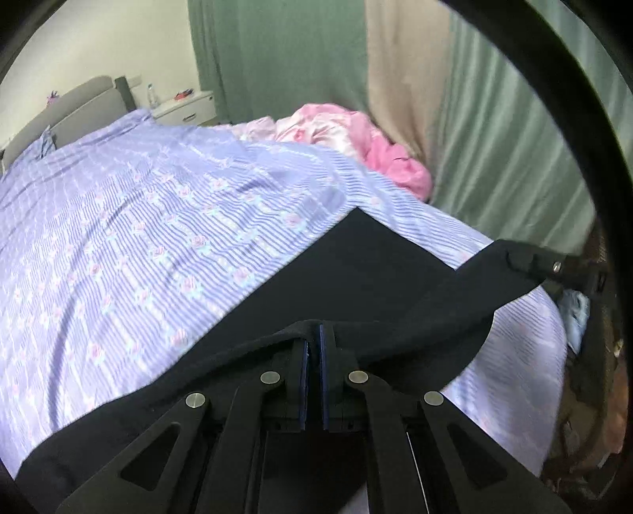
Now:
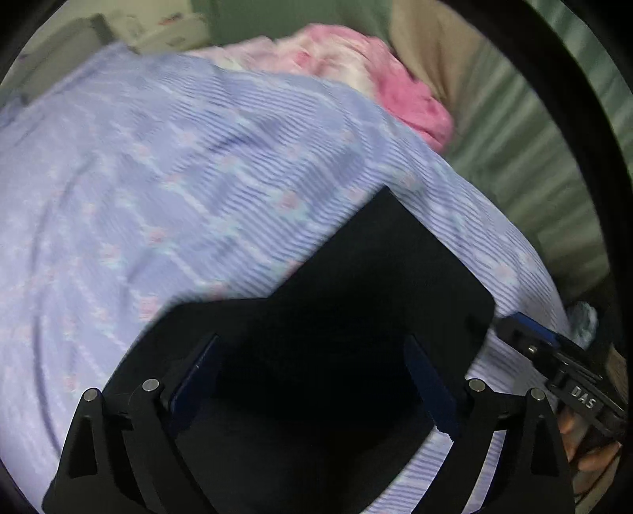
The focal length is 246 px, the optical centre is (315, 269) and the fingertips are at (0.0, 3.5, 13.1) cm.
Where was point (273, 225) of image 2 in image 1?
[283, 233]
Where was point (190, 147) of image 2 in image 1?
[221, 189]
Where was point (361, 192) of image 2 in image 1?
[342, 214]
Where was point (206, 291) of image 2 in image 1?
[234, 274]
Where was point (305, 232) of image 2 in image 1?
[305, 238]
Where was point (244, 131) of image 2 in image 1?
[261, 178]
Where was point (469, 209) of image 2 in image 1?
[427, 219]
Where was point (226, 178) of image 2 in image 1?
[250, 207]
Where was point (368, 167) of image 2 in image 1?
[348, 200]
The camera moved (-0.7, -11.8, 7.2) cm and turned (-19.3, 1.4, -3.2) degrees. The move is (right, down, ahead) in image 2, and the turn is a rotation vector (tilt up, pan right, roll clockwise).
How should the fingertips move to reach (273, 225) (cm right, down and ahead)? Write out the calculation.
Match in image 1: (283, 233)
Lens distortion: small
Without the rotation = (283, 233) rotated by (19.3, -1.4, 3.2) degrees = (277, 138)
Shift in y = 138 - 225 = -87 px
Pixels from centre = 138 - 269 = -131 px
Depth = (focal length * move down - pixels from centre * move ahead) / shift = (246 * (-11.8) - (-131) * 7.2) / (-87) = (-2902.8 - (-943.2)) / (-87) = -1959.6 / (-87) = 22.5 cm
Right of the camera ≈ -3.9 cm
Down from the camera ≈ -4.2 cm
Offset = (right, down, depth) - fingertips = (-3.9, -4.2, 22.5) - (0.0, 3.5, 13.1) = (-3.9, -7.7, 9.4) cm
Would closing now pinch that exact spot? no
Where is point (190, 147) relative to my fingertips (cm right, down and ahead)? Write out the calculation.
Match in image 1: (221, 189)
Lens distortion: too large to triangulate
Depth by eye ≈ 24.0 cm
Right of the camera ≈ -15.1 cm
Down from the camera ≈ -14.7 cm
Offset = (right, down, depth) - fingertips = (-15.1, -14.7, 24.0) - (0.0, 3.5, 13.1) = (-15.1, -18.2, 10.9) cm
Would closing now pinch that exact spot? no
